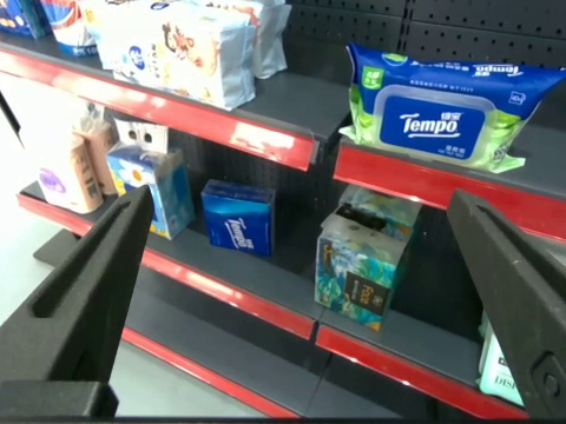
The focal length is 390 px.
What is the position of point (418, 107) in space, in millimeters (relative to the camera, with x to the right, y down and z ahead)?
(138, -107, 403)

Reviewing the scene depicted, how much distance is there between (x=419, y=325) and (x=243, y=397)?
1.893 feet

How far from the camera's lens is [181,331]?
1223mm

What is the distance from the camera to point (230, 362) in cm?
113.9

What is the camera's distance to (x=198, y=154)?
1079 millimetres

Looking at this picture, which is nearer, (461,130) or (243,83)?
(461,130)

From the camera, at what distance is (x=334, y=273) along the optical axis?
694mm

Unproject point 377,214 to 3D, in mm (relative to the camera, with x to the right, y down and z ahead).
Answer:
(162, 5, 672)

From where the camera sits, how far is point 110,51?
23.04 inches

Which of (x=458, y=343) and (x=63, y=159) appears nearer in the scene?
(x=458, y=343)

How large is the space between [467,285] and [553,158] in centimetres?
43.9

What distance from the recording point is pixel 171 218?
0.92 m

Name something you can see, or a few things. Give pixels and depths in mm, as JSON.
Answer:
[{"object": "blue wipes pack", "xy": [452, 106], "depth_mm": 389}]

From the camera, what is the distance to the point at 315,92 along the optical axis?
1.849 feet

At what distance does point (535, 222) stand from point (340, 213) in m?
0.32

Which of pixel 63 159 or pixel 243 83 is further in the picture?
pixel 63 159

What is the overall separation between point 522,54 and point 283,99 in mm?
375

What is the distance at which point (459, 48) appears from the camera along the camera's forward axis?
63.3cm
